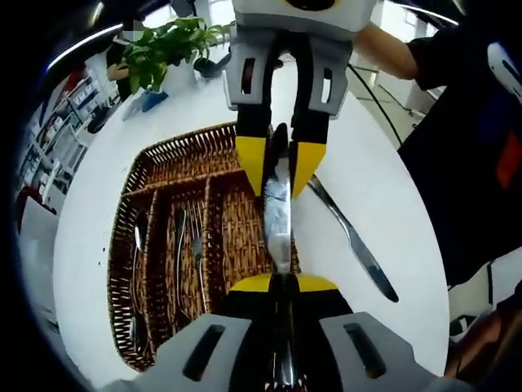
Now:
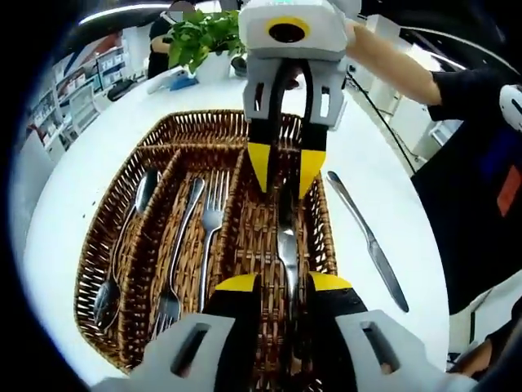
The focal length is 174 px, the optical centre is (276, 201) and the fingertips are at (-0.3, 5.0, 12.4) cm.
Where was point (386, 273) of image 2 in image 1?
[370, 266]
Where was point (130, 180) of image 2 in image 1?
[126, 225]
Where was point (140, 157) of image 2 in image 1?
[129, 201]
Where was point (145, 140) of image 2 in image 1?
[127, 184]
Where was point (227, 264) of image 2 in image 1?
[215, 285]
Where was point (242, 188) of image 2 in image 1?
[218, 213]
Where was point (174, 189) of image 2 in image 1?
[164, 223]
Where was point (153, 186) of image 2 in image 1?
[145, 227]
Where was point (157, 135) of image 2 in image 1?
[137, 175]
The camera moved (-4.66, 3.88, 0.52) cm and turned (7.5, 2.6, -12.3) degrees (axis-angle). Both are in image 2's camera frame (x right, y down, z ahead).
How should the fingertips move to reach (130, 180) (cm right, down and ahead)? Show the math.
In image 1: (126, 225)
Lens distortion: too large to triangulate
Depth: about 17.2 cm
Right of the camera: about -19.9 cm
Down from the camera: about -2.8 cm
From the fingertips = (right, down, depth) - fingertips = (-19.9, -2.8, 17.2) - (-0.3, 5.0, 12.4) = (-19.6, -7.8, 4.8) cm
Would the fingertips close on that exact spot? no
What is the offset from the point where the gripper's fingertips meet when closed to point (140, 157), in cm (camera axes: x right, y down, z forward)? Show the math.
In image 1: (129, 201)
Lens distortion: too large to triangulate
Depth: about 18.6 cm
Right of the camera: about -19.5 cm
Down from the camera: about -6.3 cm
From the fingertips = (right, down, depth) - fingertips = (-19.5, -6.3, 18.6) - (-0.3, 5.0, 12.4) = (-19.2, -11.3, 6.2) cm
Would the fingertips close on that exact spot? no
